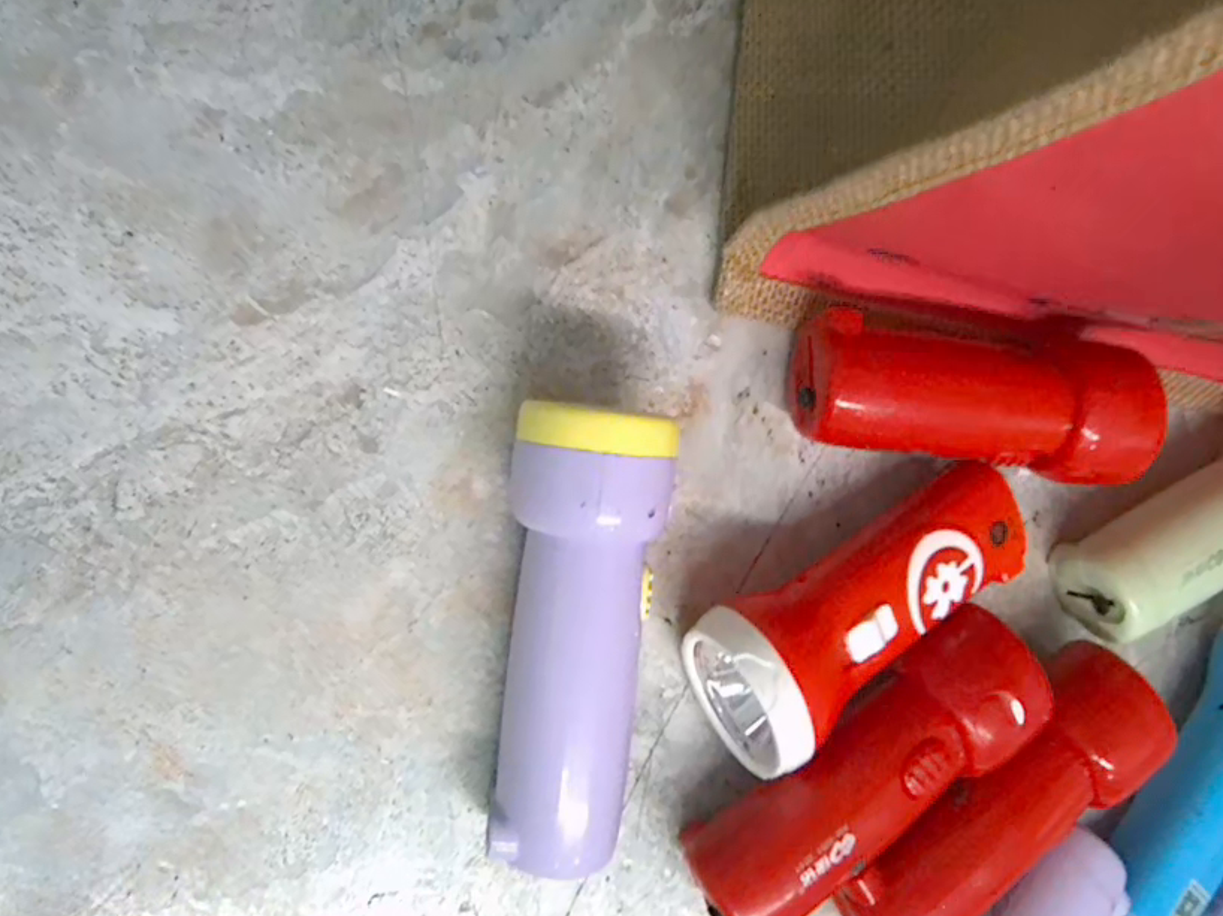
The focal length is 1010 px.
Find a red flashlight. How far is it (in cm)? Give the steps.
Pixel: (957, 709)
Endpoints: (710, 906), (1026, 648)
Size in pixels = √((1026 − 710)² + (906 − 648)²) = 408 px
True size ≈ 11.9 cm
Depth = focal length × true size / size in pixels = 1010 × 11.9 / 408 = 29.5 cm
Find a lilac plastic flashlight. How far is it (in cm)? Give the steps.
Pixel: (588, 460)
Endpoints: (533, 873), (601, 411)
Size in pixels = √((601 − 533)² + (873 − 411)²) = 467 px
True size ≈ 11.8 cm
Depth = focal length × true size / size in pixels = 1010 × 11.8 / 467 = 25.5 cm
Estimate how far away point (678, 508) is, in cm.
31.6
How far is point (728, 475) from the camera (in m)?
0.322
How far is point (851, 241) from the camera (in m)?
0.288
